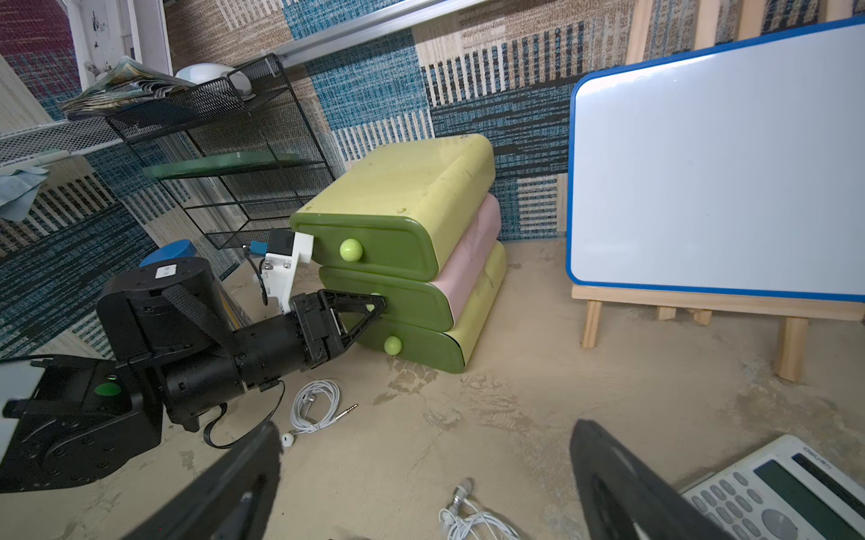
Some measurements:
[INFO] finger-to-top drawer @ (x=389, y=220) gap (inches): 9
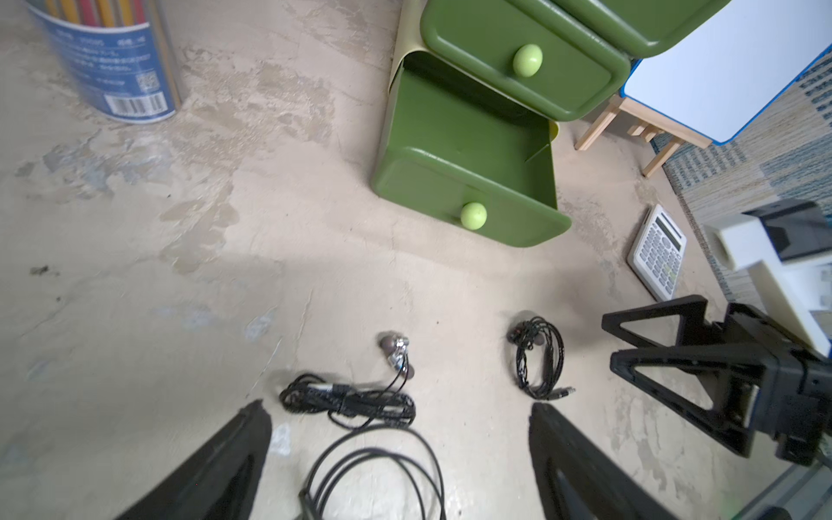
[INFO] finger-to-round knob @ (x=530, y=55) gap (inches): 11
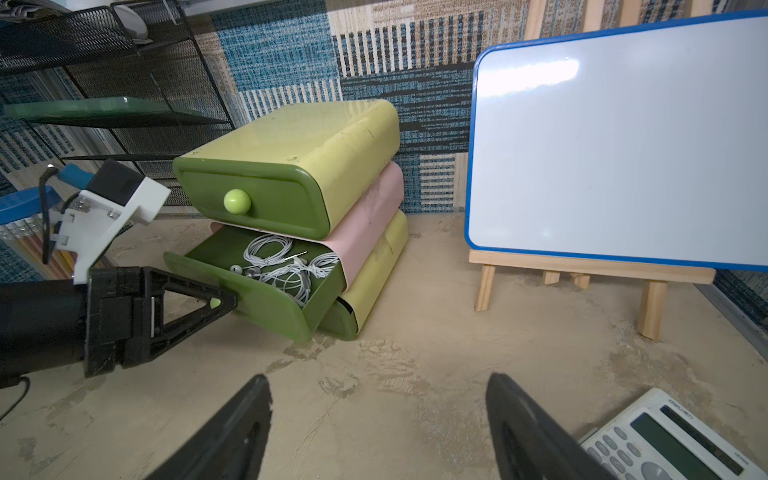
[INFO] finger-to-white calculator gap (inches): 12
